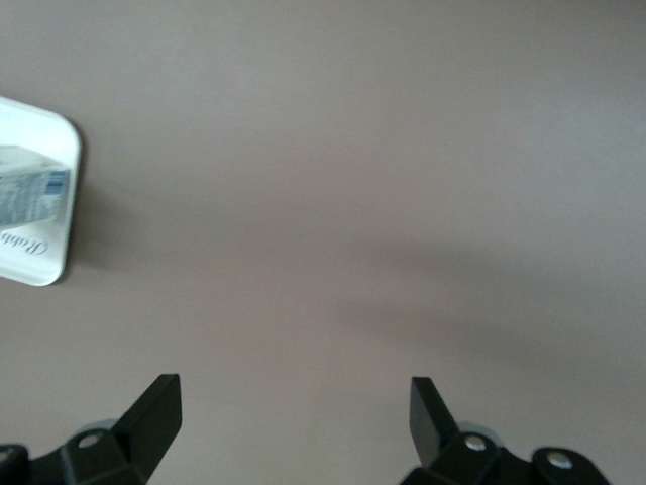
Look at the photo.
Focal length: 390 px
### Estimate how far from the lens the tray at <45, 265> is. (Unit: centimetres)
49.5 cm

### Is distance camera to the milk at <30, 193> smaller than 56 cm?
yes

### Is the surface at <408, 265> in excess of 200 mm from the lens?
yes

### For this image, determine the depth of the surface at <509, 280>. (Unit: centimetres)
47.7 cm

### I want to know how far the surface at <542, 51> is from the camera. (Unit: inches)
16.3 in

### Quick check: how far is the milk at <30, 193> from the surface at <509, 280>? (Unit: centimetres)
56.3 cm

